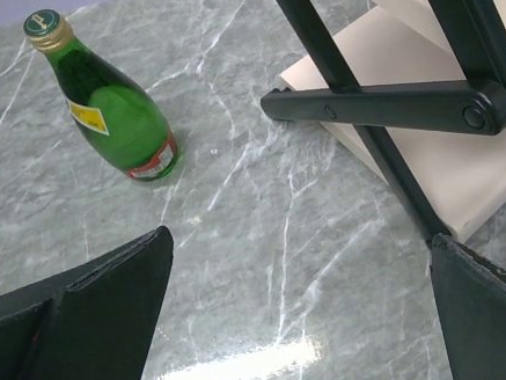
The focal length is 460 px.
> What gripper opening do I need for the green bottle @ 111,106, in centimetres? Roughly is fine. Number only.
5
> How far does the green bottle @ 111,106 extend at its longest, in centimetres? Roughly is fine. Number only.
18
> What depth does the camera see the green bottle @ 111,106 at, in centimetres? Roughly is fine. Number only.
37
